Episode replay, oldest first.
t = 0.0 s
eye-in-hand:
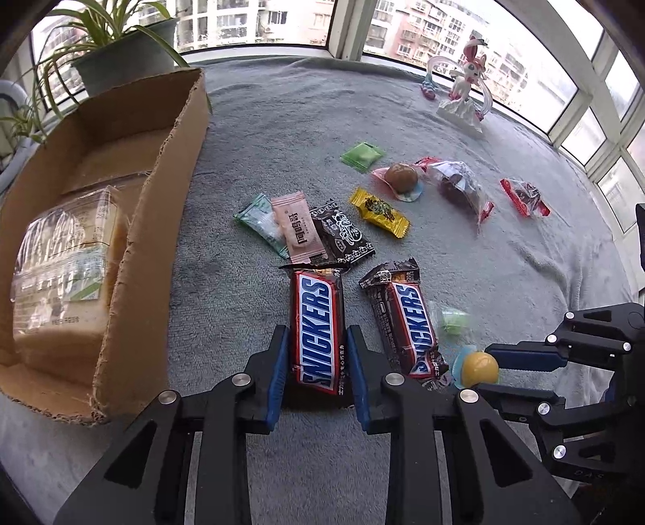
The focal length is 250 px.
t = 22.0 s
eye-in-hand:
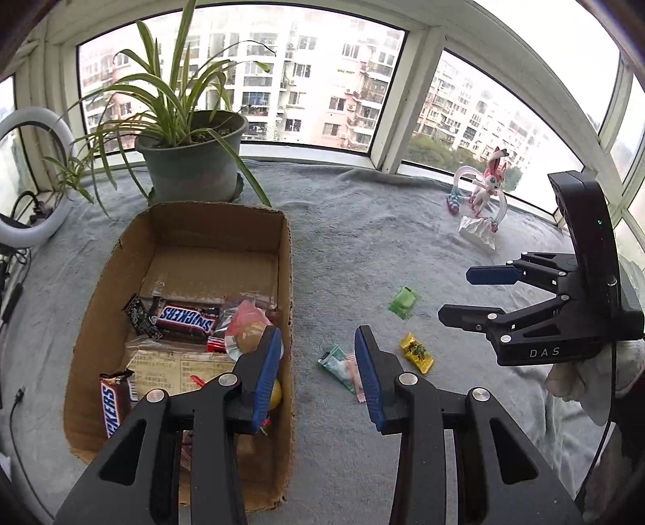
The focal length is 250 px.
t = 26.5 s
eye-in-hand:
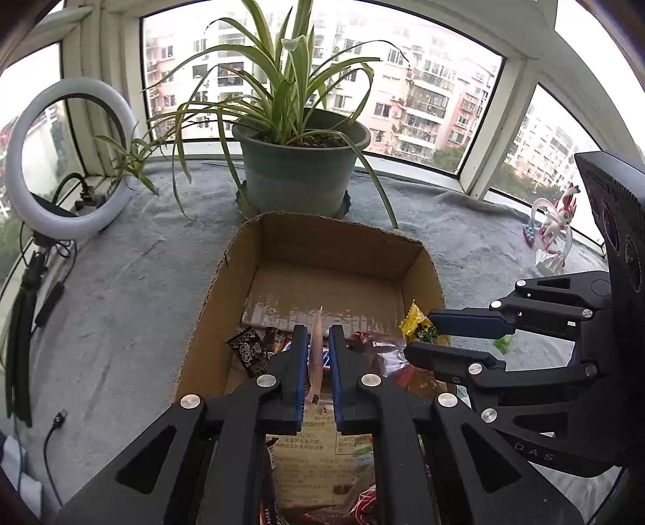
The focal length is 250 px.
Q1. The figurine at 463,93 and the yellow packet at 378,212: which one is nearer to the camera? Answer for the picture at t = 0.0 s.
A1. The yellow packet is the nearer one.

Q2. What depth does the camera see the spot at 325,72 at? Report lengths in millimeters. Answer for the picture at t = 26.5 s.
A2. 179 mm, roughly.

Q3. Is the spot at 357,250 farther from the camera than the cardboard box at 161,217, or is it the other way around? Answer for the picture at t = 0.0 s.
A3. The spot at 357,250, by depth.

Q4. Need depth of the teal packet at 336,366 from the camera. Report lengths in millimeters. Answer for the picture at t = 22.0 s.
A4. Close to 217 mm.

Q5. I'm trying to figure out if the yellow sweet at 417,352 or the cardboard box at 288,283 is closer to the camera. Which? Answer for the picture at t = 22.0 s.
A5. That would be the cardboard box.

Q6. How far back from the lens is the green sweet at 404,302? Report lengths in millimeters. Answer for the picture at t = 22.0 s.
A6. 279 mm from the camera.

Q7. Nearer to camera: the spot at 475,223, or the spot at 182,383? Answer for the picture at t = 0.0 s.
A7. Pretty sure it's the spot at 182,383.

